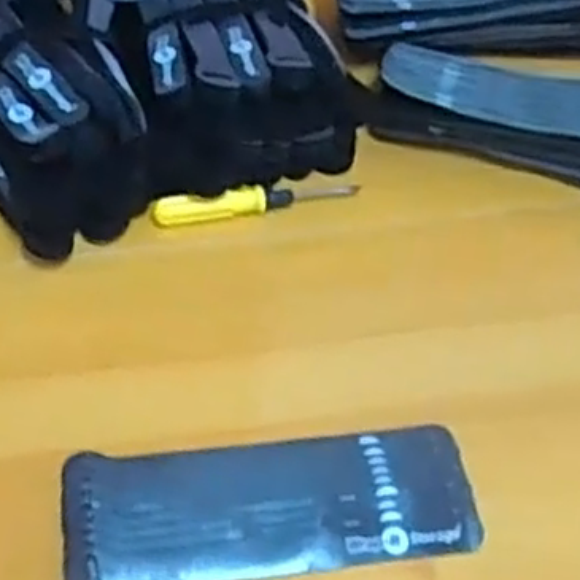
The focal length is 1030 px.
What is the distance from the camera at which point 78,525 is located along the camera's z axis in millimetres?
488

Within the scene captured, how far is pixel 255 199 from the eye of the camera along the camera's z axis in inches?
24.98

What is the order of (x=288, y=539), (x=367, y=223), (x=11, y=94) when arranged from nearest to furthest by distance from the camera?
(x=288, y=539)
(x=11, y=94)
(x=367, y=223)

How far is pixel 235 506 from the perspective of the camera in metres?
0.51

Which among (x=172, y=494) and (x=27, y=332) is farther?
(x=27, y=332)

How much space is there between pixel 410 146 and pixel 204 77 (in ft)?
0.51

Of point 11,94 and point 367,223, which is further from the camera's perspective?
point 367,223

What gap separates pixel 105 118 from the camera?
568 millimetres

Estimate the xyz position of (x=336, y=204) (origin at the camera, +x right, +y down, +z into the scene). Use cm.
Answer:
(2.9, -5.4, 64.9)

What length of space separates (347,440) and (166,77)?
232 millimetres

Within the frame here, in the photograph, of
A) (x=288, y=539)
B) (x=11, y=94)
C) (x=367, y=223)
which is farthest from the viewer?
(x=367, y=223)

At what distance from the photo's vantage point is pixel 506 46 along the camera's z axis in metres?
0.73

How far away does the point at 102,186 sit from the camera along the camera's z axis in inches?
23.49

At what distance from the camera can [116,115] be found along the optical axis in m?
0.57

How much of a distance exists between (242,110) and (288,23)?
0.07m

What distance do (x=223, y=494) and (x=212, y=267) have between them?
0.15m

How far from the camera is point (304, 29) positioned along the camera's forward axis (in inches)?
25.07

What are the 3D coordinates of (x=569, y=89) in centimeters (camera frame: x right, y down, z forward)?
(18.1, -13.0, 67.7)

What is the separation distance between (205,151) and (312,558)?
0.25 metres

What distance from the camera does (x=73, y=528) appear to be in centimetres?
48.7

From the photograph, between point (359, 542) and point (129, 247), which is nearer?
point (359, 542)

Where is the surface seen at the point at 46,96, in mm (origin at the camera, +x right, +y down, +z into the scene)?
(-136, -108, 569)

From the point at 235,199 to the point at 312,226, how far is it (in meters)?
0.05
